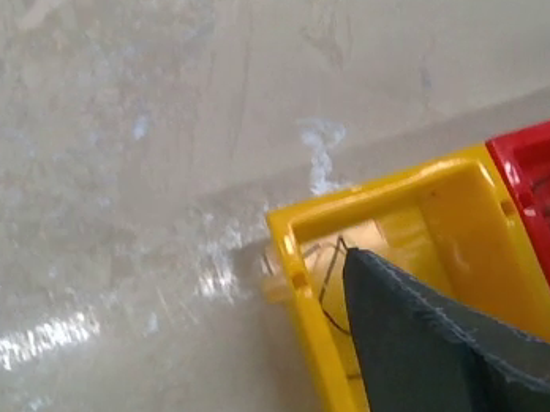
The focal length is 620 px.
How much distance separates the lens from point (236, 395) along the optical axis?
1.149ft

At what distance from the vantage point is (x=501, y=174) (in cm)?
32.1

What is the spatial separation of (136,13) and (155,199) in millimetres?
125

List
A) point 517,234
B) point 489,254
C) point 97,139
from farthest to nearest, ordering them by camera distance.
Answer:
point 97,139
point 489,254
point 517,234

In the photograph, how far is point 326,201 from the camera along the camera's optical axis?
300 mm

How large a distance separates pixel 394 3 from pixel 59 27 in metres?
0.225

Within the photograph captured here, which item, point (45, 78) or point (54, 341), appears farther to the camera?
point (45, 78)

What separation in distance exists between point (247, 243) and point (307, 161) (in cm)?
6.4

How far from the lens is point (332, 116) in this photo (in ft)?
1.298

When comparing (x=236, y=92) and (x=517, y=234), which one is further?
(x=236, y=92)

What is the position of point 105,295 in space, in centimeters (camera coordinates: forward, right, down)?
(34.7, -9.7, 5.1)

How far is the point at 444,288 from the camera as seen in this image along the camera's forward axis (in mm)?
381

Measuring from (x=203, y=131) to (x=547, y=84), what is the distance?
0.768 ft

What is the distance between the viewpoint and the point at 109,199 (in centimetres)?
35.9

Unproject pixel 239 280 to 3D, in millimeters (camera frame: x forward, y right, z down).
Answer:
(364, -21, 43)

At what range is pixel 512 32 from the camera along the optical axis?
1.421ft

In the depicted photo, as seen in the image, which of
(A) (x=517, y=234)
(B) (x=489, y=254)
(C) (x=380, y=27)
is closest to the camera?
(A) (x=517, y=234)

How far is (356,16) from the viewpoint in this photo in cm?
41.5

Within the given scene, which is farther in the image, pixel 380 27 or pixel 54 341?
pixel 380 27

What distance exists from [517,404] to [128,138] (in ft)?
1.059

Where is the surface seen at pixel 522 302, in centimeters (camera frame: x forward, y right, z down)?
(32.2, 12.0, 4.7)

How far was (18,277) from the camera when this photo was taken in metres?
0.340

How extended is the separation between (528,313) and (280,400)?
0.449ft
